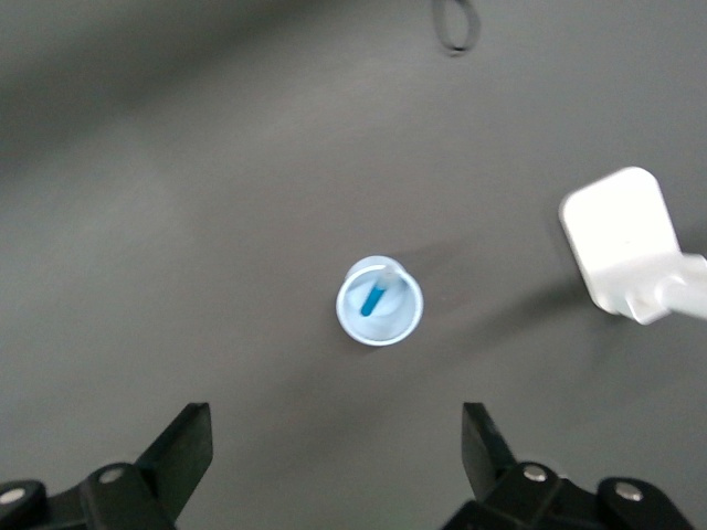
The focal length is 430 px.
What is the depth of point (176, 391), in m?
0.577
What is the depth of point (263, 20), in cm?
49.9
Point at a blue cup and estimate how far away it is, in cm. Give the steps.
Position in the image: (404, 324)
Edges: (347, 273), (409, 334)
Apparent span = sqrt((409 - 347)^2 + (334 - 273)^2) = 87 px
Actual span ≈ 9.7 cm
Distance = focal length * actual span / apparent span = 430 * 9.7 / 87 = 47.9 cm
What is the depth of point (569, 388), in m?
0.590
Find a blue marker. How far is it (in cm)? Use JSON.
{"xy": [372, 300], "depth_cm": 53.4}
